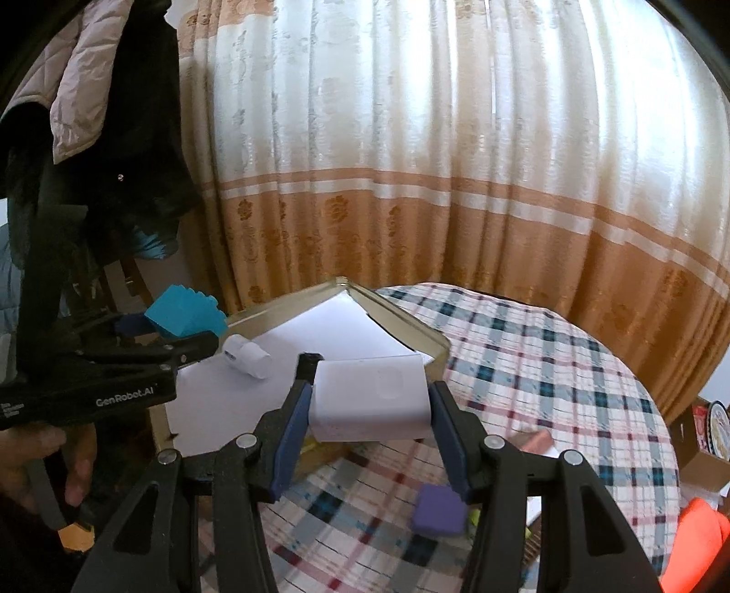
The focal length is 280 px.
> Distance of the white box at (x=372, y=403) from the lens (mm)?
Roughly 110 mm.
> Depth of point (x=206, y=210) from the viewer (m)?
Roughly 0.950 m.
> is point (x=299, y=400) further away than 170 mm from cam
No.
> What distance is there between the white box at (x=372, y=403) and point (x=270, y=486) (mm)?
Roughly 58 mm.
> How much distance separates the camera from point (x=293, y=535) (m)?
Roughly 0.158 m.
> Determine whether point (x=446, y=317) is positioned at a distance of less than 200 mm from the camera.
No.
